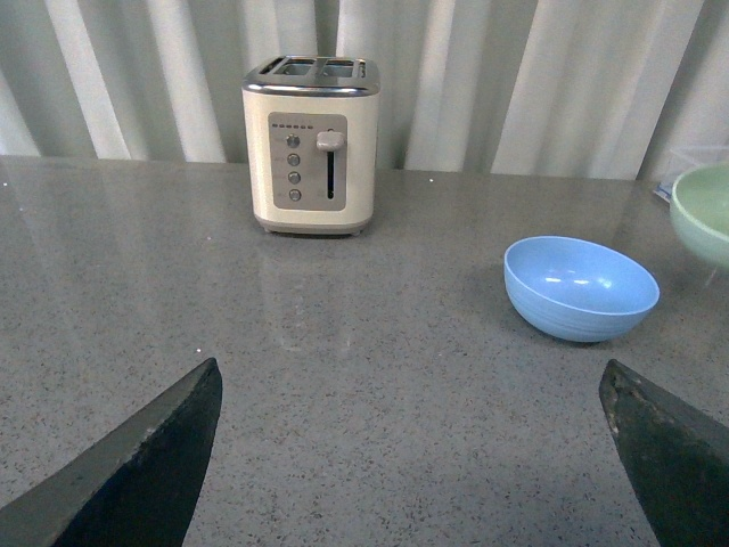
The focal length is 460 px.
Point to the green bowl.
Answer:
(706, 218)

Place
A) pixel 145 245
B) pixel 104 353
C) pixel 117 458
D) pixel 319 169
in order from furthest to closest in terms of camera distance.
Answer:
pixel 145 245 → pixel 319 169 → pixel 104 353 → pixel 117 458

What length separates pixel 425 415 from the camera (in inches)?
13.02

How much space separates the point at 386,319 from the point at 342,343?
0.180 ft

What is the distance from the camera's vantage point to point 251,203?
0.653 m

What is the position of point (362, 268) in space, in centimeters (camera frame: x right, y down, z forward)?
(-0.2, -1.3, 50.7)

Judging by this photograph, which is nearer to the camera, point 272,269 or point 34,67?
point 272,269

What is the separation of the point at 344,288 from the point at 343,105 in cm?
18.7

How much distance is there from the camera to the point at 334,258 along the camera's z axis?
20.67 inches

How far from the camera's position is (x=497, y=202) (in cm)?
69.6

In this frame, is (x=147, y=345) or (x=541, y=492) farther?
(x=147, y=345)

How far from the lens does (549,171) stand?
80.6 cm

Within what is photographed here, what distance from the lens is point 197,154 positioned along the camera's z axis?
781mm

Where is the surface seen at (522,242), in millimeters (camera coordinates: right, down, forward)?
(157, -38, 451)

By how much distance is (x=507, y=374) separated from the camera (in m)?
0.370

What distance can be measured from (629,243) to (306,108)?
1.452 feet

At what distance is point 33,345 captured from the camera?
38.0cm

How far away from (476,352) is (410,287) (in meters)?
0.113
